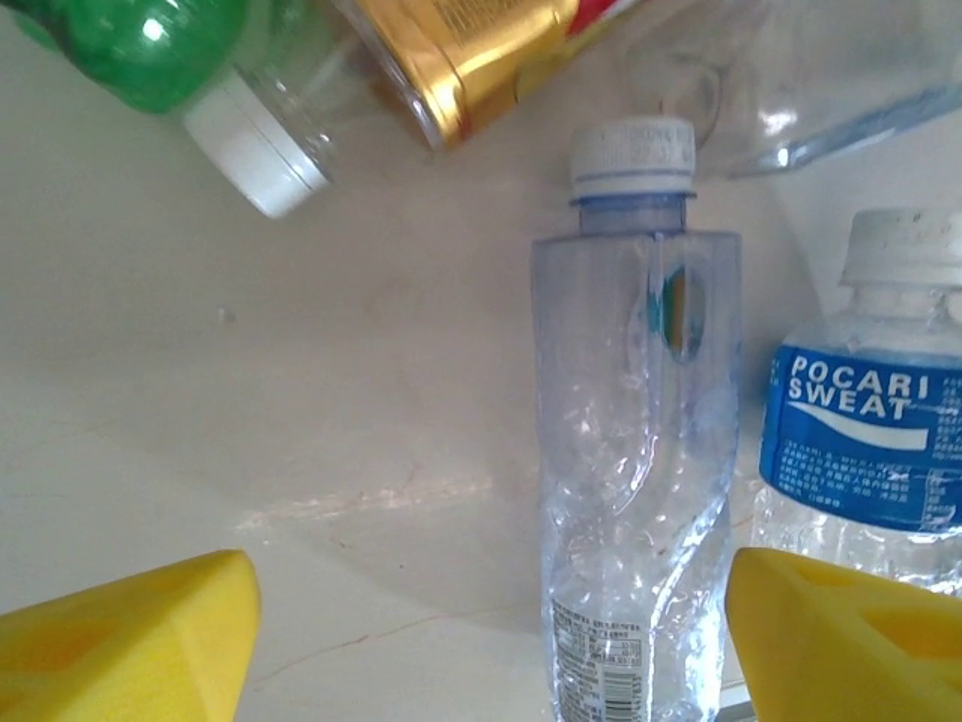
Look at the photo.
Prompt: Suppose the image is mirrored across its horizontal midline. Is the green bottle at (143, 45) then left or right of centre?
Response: Left

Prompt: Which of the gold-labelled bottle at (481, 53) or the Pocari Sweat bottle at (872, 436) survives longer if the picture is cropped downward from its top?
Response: The Pocari Sweat bottle

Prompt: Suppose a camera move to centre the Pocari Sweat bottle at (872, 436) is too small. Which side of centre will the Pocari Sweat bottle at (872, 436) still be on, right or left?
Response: Right

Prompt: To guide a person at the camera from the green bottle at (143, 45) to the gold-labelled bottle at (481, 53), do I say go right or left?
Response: Right

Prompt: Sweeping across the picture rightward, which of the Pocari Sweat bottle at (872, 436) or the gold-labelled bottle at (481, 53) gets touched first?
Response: The gold-labelled bottle

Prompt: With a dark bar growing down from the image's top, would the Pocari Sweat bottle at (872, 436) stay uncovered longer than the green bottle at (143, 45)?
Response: Yes

